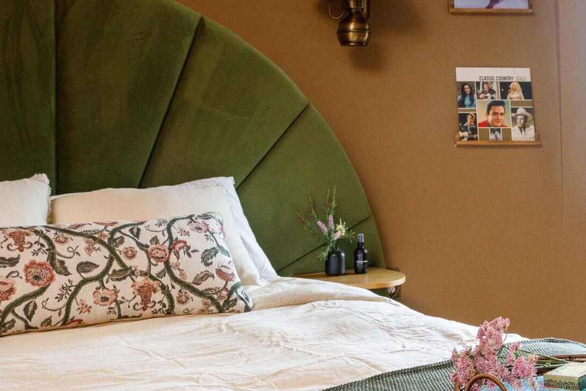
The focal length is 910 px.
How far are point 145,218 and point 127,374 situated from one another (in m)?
0.96

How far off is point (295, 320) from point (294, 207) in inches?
41.9

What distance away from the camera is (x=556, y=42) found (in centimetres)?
371

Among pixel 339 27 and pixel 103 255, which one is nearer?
pixel 103 255

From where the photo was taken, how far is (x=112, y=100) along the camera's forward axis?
3257mm

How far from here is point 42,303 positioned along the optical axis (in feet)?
7.95

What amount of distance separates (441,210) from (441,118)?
1.27 feet

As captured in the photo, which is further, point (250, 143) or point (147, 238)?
point (250, 143)

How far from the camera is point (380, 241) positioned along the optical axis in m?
3.71

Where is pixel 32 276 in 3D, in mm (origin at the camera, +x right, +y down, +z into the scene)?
(-674, 209, 2431)

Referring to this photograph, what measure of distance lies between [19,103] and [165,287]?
0.98 metres

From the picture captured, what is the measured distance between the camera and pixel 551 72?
146 inches

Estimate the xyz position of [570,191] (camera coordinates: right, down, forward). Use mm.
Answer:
(1152, -17, 3713)

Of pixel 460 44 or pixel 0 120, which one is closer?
pixel 0 120

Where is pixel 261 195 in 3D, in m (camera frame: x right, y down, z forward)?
(-0.12, 0.00, 3.48)

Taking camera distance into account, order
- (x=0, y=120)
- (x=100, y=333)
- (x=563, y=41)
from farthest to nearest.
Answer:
1. (x=563, y=41)
2. (x=0, y=120)
3. (x=100, y=333)

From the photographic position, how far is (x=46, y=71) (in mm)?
3166

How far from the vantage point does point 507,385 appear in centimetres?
157

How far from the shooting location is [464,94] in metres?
3.73

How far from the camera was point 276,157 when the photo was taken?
3.51m

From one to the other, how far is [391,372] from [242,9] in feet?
6.75

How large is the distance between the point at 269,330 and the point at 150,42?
4.51 feet

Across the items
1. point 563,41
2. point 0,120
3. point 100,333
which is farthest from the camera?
point 563,41
